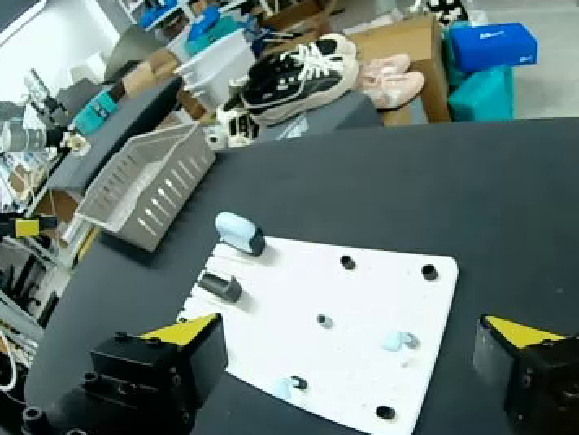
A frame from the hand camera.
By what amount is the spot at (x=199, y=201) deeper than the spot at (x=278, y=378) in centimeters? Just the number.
28.4
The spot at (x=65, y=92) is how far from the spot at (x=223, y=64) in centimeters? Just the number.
325.7
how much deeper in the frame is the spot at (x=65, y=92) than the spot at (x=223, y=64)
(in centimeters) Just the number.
182.2
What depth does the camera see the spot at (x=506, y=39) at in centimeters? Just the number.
95.7
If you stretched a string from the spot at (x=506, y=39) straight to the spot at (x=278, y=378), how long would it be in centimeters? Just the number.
131.6
